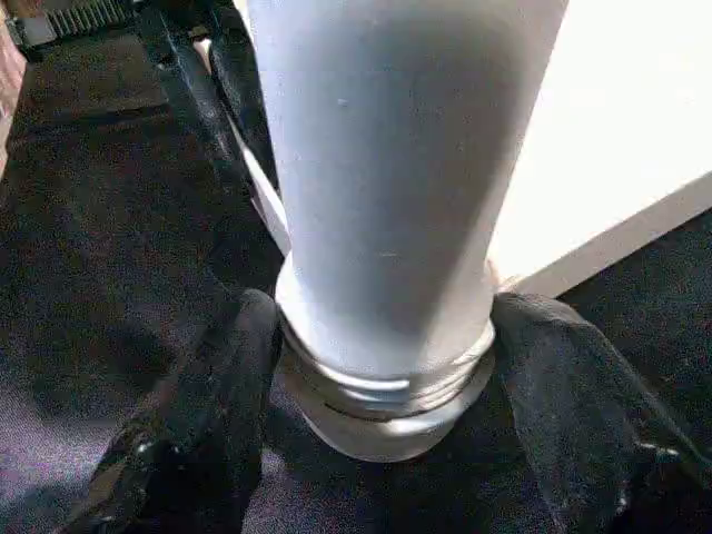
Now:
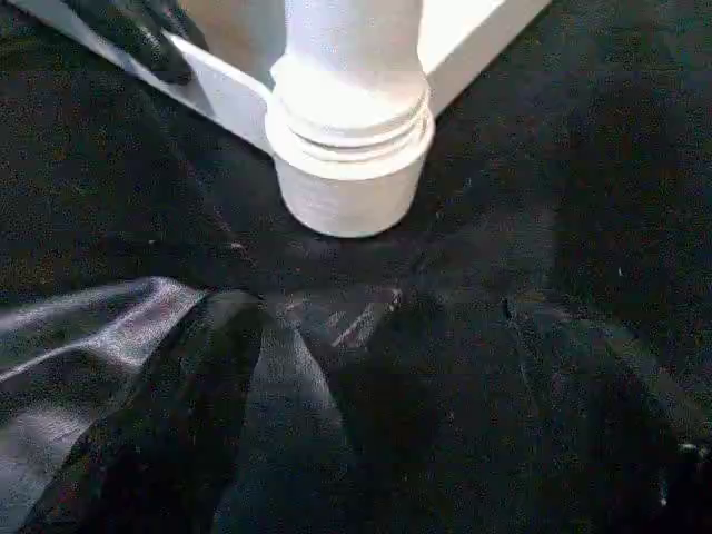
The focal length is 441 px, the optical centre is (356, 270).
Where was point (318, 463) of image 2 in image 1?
out of view
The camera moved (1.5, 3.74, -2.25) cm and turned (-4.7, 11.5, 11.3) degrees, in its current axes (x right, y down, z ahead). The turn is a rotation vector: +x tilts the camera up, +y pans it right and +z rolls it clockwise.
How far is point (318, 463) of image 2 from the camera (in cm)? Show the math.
Same point in image 1: out of view, so can't triangulate
Depth by eye ~ 12.6 cm
